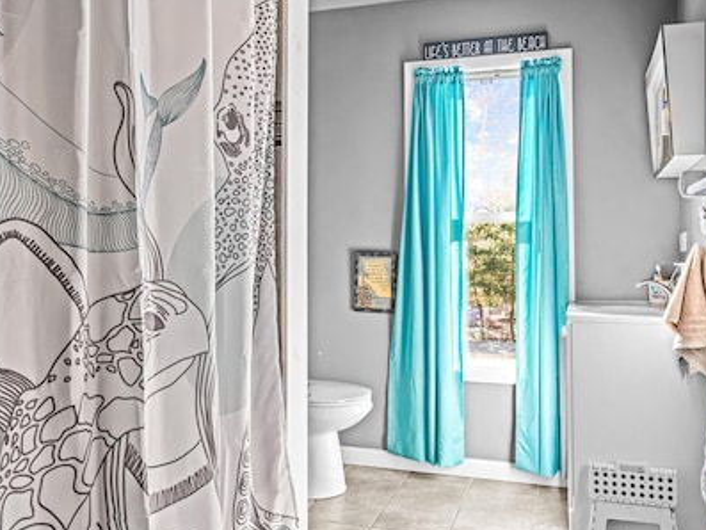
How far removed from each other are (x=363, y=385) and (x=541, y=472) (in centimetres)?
105

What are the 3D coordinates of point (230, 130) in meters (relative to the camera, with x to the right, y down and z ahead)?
(-0.31, -0.34, 1.65)

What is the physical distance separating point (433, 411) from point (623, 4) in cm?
225

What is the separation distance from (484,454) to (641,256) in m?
1.28

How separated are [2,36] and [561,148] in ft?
8.24

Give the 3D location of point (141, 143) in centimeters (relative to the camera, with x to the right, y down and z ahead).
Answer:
(-43, -25, 134)

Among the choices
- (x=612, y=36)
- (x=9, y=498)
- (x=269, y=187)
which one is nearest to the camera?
(x=9, y=498)

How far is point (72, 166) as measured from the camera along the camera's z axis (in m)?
1.14

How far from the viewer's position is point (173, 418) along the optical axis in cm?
137

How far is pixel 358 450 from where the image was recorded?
11.2 feet

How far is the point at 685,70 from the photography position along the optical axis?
7.38 ft

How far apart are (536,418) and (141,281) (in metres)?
2.31

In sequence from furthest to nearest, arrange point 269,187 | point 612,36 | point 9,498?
point 612,36
point 269,187
point 9,498

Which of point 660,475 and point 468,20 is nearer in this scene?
point 660,475

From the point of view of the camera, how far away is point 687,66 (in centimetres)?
225

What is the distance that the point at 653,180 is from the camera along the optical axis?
2.89m

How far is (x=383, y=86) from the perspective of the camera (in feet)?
11.3

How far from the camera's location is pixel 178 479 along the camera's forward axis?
137cm

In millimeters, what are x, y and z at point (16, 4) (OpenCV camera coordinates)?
(-554, -433, 1110)

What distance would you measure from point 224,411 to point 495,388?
193 centimetres

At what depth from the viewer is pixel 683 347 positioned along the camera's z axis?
1936mm

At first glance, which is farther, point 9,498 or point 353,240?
point 353,240

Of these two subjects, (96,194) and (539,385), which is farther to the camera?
(539,385)
